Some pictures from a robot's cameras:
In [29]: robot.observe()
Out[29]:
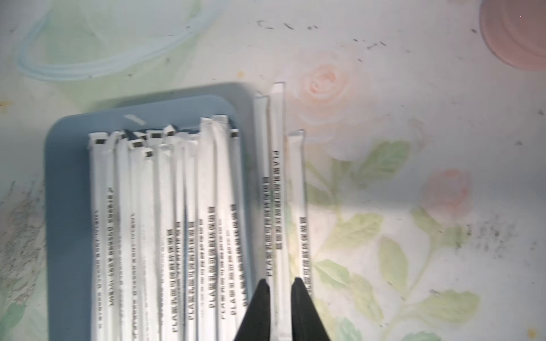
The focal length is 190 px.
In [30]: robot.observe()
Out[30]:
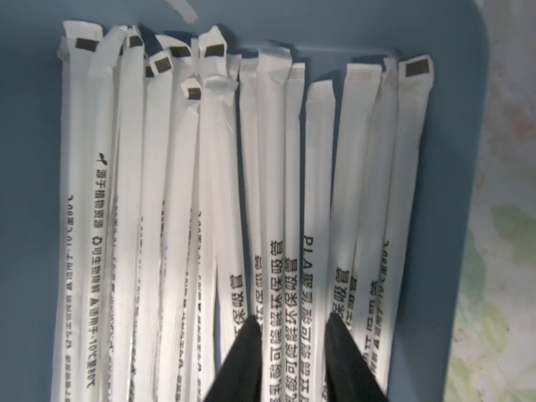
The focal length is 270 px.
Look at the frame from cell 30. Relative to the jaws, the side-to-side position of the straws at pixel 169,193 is 2 inches left.
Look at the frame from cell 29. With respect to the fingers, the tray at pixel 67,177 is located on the left.
